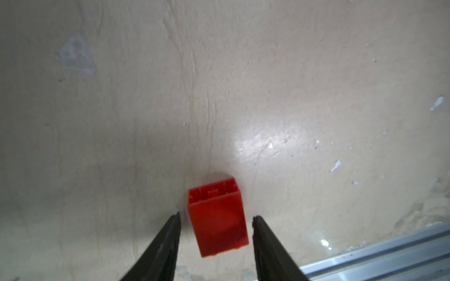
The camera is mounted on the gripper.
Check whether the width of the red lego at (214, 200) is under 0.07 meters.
Yes
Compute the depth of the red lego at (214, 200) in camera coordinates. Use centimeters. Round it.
About 9 centimeters
